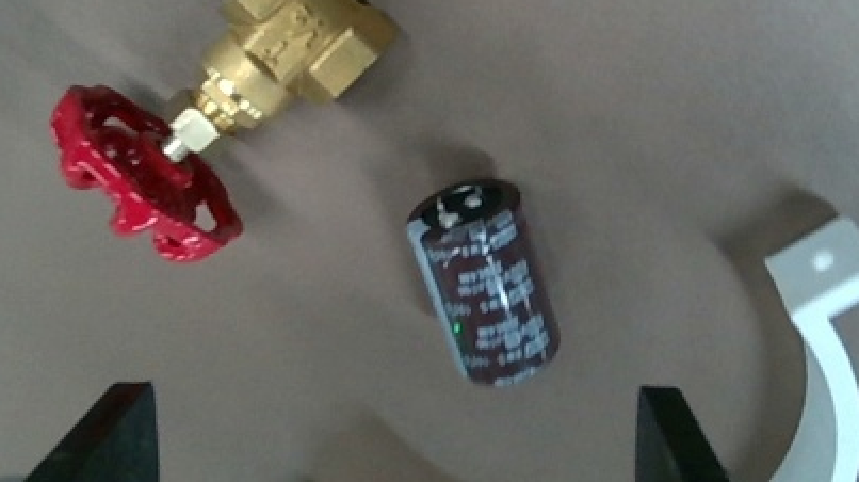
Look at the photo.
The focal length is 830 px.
[request] Taking x as the pixel column, increasing rightward, which object would argmin over x return: the red handwheel or the dark electrolytic capacitor?
[reply] the red handwheel
[request] If you subtract the horizontal image position of the dark electrolytic capacitor from that of the white curved bracket, measured from the left edge, is the result positive?
[reply] yes
[request] From the camera's viewpoint, should the red handwheel be moved right or left to close the sideways gap to the white curved bracket?
[reply] right
